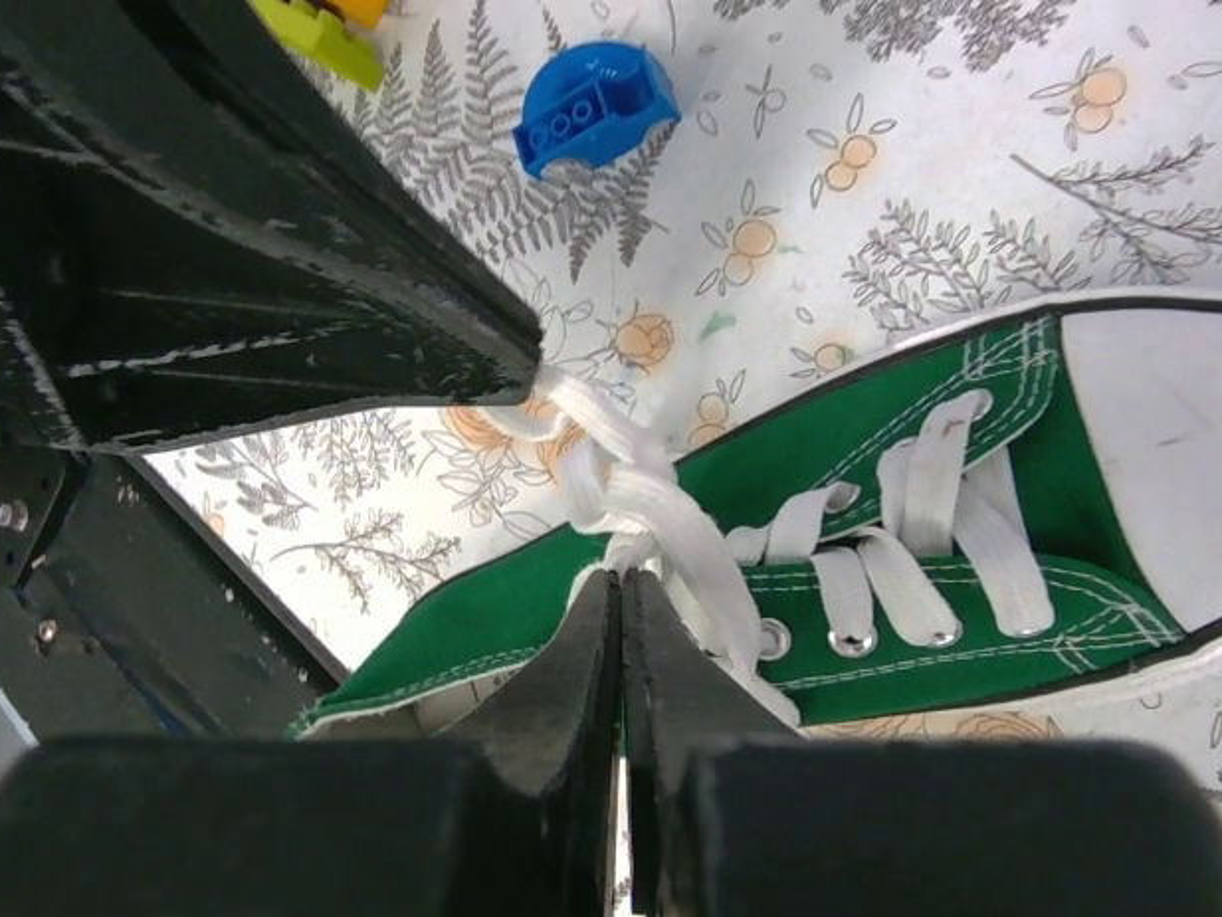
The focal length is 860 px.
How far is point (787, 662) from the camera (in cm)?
18.4
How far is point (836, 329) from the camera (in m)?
0.24
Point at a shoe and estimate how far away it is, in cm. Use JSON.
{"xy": [1066, 500], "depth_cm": 17.2}
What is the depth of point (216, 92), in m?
0.11
